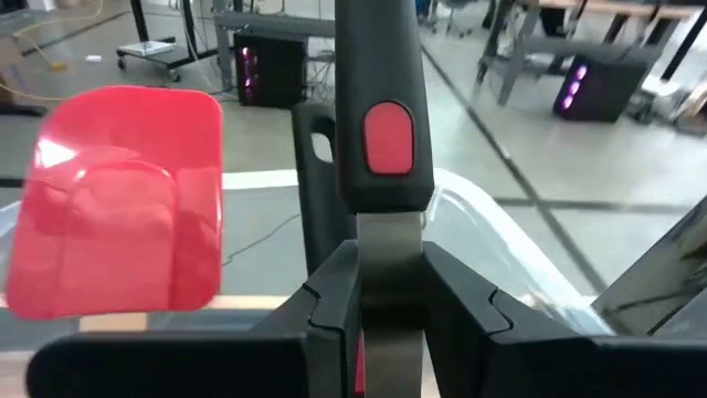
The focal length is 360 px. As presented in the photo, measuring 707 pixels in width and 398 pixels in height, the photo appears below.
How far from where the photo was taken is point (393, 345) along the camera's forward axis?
95mm

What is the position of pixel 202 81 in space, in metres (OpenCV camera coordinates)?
(-1.282, -1.010, 2.974)

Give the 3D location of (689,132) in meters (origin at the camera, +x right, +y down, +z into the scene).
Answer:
(3.055, -0.640, 3.240)

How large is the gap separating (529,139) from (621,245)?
118.3 centimetres

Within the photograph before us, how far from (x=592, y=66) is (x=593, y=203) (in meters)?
1.456

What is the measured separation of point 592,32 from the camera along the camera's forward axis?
10.414 feet

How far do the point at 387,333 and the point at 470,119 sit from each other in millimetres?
3137

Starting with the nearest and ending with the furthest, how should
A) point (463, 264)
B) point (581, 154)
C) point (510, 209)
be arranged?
point (463, 264), point (510, 209), point (581, 154)

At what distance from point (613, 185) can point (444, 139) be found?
1.157 meters

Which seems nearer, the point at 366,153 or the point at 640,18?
the point at 366,153

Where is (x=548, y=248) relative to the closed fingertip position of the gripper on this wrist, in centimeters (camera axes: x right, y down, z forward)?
(95.4, 21.1, 167.2)

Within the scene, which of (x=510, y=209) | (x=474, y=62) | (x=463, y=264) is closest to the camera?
(x=463, y=264)

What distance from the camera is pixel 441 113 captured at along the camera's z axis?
119.46 inches

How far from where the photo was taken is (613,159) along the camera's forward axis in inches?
105.22

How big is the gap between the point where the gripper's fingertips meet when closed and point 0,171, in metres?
2.479

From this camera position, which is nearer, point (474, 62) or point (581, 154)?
point (581, 154)

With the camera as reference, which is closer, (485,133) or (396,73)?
(396,73)

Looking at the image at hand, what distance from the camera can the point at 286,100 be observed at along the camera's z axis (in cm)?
272.7

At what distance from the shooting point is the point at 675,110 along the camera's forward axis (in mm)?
3307

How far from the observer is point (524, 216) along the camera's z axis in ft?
6.517

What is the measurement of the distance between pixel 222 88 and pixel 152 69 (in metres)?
0.723

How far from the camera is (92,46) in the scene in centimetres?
335.6

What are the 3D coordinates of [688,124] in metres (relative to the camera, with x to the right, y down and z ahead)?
(3.167, -0.740, 3.370)

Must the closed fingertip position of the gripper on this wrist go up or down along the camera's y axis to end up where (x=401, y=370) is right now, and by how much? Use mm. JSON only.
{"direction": "down", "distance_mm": 27}

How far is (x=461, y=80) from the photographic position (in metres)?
3.773

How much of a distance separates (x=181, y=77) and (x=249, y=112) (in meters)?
0.829

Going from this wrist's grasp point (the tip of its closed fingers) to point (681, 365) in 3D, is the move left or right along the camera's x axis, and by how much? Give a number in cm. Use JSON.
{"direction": "right", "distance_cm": 2.2}
